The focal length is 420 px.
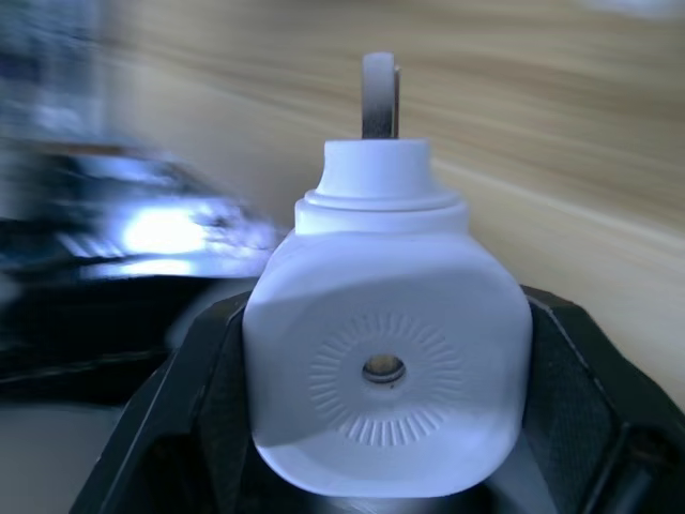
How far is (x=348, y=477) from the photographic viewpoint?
0.279 ft

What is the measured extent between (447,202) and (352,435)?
0.166 ft

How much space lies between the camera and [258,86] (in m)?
0.341

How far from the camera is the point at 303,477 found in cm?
8.6

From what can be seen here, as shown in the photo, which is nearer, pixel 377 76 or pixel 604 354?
pixel 604 354

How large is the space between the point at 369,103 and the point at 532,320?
56mm

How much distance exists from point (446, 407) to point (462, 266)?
0.030m

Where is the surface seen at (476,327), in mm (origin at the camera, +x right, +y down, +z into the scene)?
(24, 13, 77)

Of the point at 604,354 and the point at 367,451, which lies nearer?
the point at 604,354

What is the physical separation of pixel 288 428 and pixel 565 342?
0.054 m

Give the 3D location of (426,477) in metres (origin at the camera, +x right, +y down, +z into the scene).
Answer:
(0.017, 0.045, 0.085)

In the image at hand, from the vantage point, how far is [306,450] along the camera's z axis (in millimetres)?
84

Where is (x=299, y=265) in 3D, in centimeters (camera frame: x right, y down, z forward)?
(-0.8, 0.1, 7.6)

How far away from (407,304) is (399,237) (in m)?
0.012

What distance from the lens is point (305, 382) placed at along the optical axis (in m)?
0.080

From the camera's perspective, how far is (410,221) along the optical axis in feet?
0.249

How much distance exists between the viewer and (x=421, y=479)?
0.279ft

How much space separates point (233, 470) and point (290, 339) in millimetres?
25

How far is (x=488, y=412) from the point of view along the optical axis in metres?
0.082

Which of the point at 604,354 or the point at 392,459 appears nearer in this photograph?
the point at 604,354

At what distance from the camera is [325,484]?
0.085 meters
